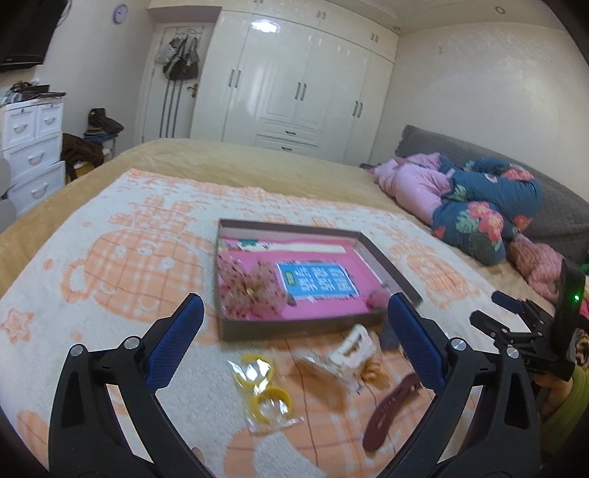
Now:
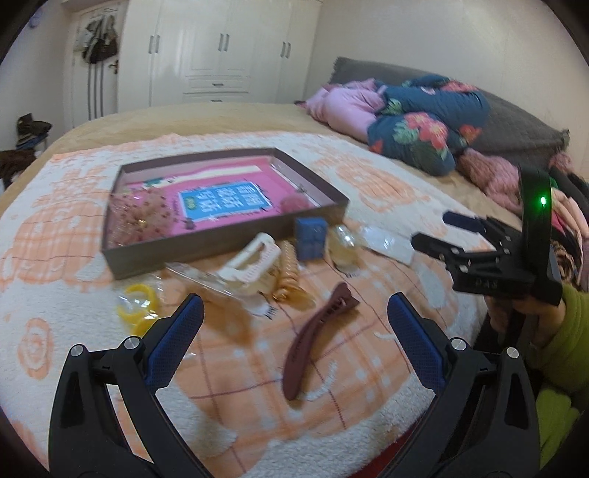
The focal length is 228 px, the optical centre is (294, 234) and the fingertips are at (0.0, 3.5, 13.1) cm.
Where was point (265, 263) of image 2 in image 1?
[364, 353]
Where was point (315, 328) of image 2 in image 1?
[389, 404]
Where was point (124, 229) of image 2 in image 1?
[236, 296]
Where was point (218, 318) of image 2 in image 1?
[321, 390]
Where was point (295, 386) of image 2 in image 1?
[373, 445]
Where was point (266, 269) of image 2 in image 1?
[364, 358]
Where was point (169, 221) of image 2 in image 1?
[280, 299]
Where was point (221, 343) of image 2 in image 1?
[322, 409]
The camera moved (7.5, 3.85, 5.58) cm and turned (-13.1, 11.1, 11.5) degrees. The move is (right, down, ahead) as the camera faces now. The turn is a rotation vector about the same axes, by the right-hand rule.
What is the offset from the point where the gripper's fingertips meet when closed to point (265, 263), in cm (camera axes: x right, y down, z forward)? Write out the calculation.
Match in image 1: (364, 353)
Lens distortion: too large to triangulate
Depth ~ 19.5 cm
Right of the camera = (x - centre x) * depth / focal length = (265 - 294) * 19.5 / 228 = -2.5 cm
Down from the camera = (y - centre y) * depth / focal length = (263 - 234) * 19.5 / 228 = 2.5 cm
Offset = (right, down, depth) - fingertips = (-2.5, 2.5, 19.5) - (0.0, 3.5, 13.1) = (-2.5, -1.0, 6.4) cm
Between the fingers? no
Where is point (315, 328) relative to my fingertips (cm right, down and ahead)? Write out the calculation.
Match in image 1: (389, 404)
Lens distortion: too large to triangulate
Depth ~ 16.1 cm
Right of the camera ~ 1.6 cm
Down from the camera ~ 7.1 cm
Offset = (right, down, depth) - fingertips = (1.6, 7.1, 16.1) - (0.0, 3.5, 13.1) = (1.6, 3.6, 3.0) cm
Between the fingers? no
